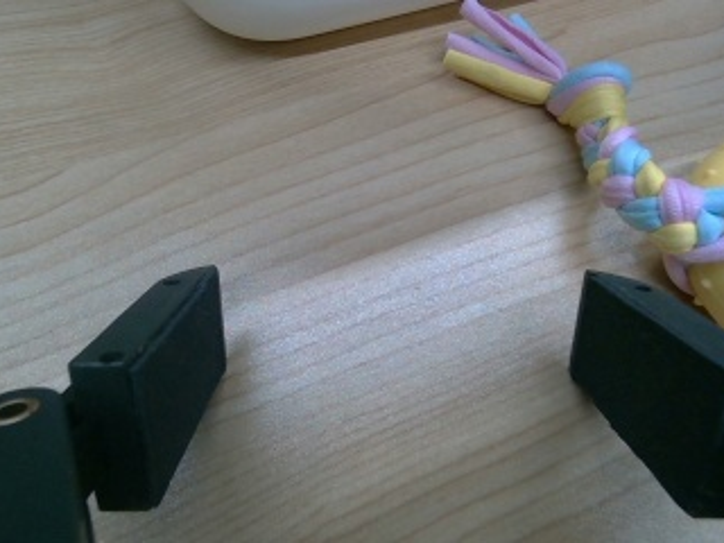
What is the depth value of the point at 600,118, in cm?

about 12.4 centimeters

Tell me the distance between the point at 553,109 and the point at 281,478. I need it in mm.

about 115 millimeters

